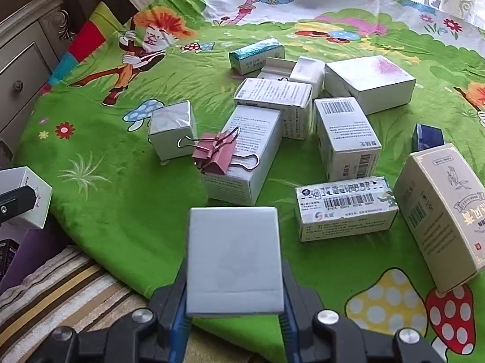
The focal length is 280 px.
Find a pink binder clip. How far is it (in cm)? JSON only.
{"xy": [217, 154], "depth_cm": 19.0}
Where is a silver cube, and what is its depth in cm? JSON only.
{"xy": [173, 129], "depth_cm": 23.7}
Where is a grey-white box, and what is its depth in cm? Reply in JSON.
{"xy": [235, 261], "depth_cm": 9.4}
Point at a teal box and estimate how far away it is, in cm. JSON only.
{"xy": [255, 54], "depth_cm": 32.4}
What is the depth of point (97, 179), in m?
0.266
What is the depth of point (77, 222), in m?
0.225
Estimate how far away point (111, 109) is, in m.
0.341
